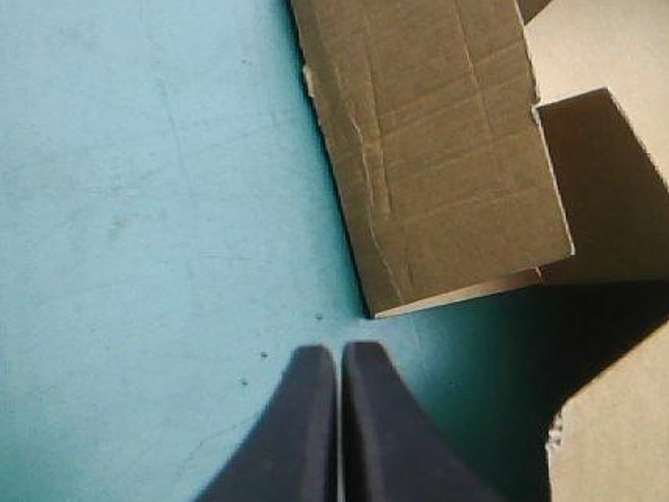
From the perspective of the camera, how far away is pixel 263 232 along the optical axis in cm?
33.9

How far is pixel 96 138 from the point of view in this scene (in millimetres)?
318

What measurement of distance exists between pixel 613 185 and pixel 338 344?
0.434 feet

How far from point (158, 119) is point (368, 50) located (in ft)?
0.313

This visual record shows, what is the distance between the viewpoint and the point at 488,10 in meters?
0.287

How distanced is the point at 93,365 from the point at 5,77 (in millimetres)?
121

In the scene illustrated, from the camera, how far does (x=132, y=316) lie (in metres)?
0.308

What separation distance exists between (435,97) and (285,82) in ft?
0.286

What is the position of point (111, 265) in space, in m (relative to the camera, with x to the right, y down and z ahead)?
(-0.089, 0.005, 0.309)

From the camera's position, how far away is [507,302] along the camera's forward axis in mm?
384

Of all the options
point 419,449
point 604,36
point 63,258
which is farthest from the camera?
point 604,36

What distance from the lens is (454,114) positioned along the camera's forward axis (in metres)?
0.301

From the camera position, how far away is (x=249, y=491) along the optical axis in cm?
7.9

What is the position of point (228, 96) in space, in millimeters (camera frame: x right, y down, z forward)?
(-48, -71, 349)

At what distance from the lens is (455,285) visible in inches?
12.03

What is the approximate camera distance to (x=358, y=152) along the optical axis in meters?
0.338

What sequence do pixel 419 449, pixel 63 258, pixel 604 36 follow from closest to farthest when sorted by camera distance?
pixel 419 449 → pixel 63 258 → pixel 604 36

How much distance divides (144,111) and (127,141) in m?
0.016

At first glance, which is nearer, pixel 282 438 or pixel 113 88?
pixel 282 438

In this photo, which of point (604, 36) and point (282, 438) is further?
point (604, 36)

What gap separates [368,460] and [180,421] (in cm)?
23.3

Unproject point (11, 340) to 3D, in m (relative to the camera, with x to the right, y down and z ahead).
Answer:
(-0.118, 0.032, 0.288)

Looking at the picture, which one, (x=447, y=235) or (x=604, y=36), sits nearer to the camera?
(x=447, y=235)
